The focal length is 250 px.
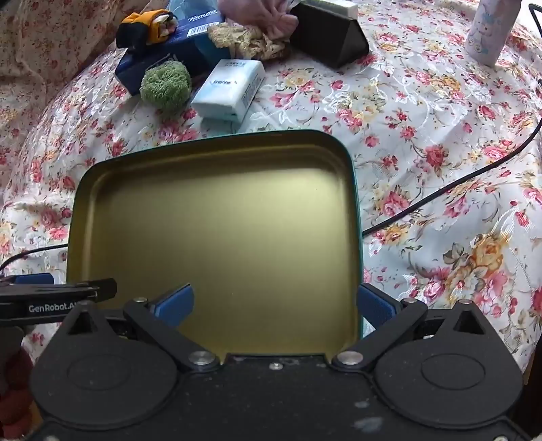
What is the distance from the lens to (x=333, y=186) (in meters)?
0.225

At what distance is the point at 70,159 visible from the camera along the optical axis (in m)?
0.292

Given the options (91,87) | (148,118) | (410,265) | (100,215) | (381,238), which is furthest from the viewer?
(91,87)

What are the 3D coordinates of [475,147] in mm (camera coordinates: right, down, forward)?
(223, -87, 212)

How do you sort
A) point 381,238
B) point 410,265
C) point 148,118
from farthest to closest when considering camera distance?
point 148,118 > point 381,238 > point 410,265

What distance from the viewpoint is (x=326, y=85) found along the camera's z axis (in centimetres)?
25.0

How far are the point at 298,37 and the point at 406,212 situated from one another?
0.248 metres

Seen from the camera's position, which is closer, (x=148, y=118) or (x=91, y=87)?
(x=148, y=118)

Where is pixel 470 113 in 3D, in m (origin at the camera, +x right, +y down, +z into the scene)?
(0.230, -0.133, 0.217)

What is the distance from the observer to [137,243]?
0.761 feet

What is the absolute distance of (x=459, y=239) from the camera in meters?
0.156

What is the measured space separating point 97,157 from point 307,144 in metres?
0.280

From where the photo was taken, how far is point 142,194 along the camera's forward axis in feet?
0.804

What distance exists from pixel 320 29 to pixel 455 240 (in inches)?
10.30

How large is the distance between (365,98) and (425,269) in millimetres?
186

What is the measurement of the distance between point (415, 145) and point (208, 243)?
0.754 feet

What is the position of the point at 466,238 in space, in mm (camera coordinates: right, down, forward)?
(139, 11, 149)

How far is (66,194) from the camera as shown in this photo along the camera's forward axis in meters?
0.266

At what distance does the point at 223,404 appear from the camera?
41 mm

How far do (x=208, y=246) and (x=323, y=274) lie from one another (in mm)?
105

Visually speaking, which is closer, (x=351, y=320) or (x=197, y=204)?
(x=351, y=320)

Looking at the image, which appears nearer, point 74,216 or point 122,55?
point 74,216

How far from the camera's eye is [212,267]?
0.220 meters
